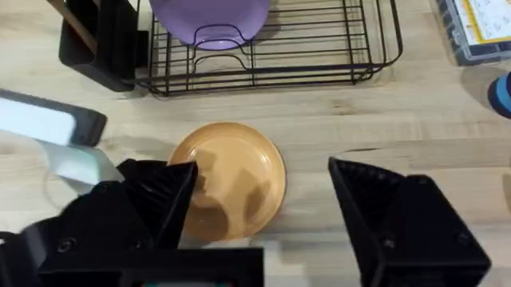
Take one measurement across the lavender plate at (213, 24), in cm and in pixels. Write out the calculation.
True span ≈ 15.9 cm
Edge pixels: (162, 25), (263, 25)
Span in the image = 263 - 162 = 101 px
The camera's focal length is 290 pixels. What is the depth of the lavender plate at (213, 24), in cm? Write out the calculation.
Distance from the camera = focal length * true span / span in the image = 290 * 15.9 / 101 = 45.7 cm
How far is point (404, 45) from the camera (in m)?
0.50
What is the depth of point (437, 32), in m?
0.50
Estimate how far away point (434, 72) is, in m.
0.48
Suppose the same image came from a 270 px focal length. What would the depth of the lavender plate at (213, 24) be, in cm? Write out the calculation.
Distance from the camera = focal length * true span / span in the image = 270 * 15.9 / 101 = 42.5 cm
